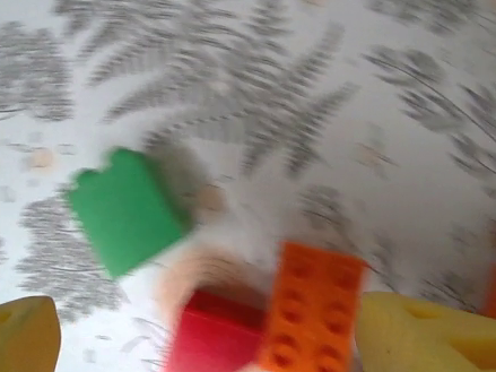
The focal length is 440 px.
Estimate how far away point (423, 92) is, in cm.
18.6
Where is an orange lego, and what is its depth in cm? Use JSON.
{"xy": [314, 311], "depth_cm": 16.1}
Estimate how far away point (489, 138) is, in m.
0.181
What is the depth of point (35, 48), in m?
0.208
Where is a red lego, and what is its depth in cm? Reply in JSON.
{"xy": [212, 340], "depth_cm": 15.4}
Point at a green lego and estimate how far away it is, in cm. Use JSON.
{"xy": [127, 212], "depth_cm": 16.2}
